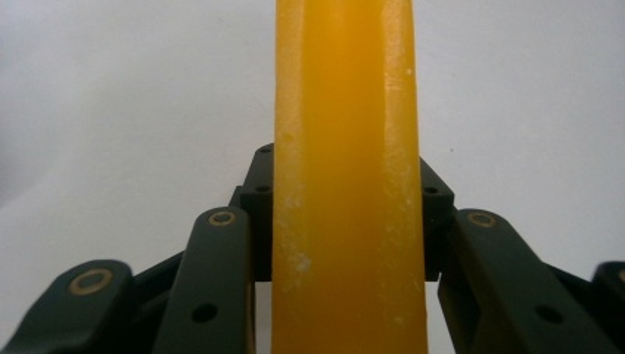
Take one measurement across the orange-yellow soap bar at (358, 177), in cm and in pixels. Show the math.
True size ~ 3.4 cm
Opposite edges: (274, 177), (419, 177)
Apparent size = 419 - 274 = 145 px
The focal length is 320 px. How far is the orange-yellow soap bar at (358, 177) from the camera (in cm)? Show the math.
Depth = focal length * true size / apparent size = 320 * 3.4 / 145 = 7.5 cm
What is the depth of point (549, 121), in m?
0.19
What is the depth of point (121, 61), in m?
0.15
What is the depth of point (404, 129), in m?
0.08
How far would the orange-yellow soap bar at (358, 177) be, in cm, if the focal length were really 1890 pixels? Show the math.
Depth = focal length * true size / apparent size = 1890 * 3.4 / 145 = 44.3 cm
